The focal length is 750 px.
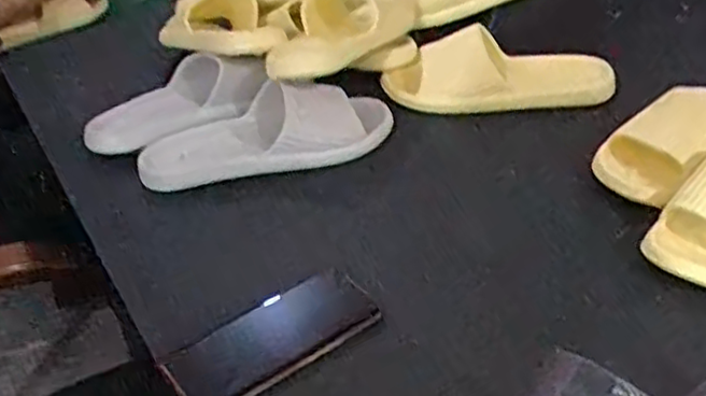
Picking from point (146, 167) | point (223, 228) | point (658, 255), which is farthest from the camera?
point (223, 228)

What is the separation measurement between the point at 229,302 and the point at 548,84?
46.9cm

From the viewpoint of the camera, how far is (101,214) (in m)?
0.830

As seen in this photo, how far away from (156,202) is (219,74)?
0.193 meters

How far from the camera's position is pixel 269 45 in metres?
0.849

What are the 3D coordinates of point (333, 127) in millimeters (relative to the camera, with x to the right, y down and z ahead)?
(-22, -77, 814)

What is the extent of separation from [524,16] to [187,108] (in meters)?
0.483

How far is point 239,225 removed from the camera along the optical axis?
33.37 inches

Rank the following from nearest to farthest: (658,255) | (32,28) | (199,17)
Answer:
(658,255) < (199,17) < (32,28)

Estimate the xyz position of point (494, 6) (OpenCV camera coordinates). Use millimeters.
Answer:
(190, -256, 1005)

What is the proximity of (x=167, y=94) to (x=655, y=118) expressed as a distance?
0.576 meters

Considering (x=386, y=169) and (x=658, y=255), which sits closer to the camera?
(x=658, y=255)

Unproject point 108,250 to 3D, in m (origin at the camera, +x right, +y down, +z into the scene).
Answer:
(-0.283, 0.060, 0.868)

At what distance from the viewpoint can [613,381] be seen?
1.484 feet

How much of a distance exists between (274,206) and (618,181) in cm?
35.8

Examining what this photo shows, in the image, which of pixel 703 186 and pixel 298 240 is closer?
pixel 703 186

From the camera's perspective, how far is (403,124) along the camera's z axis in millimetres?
830

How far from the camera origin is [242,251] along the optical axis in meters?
0.884

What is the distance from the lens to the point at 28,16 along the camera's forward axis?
1475 mm

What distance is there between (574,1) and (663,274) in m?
0.557

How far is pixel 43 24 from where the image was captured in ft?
5.150

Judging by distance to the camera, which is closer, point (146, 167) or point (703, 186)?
point (703, 186)

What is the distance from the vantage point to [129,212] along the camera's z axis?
2.697 feet
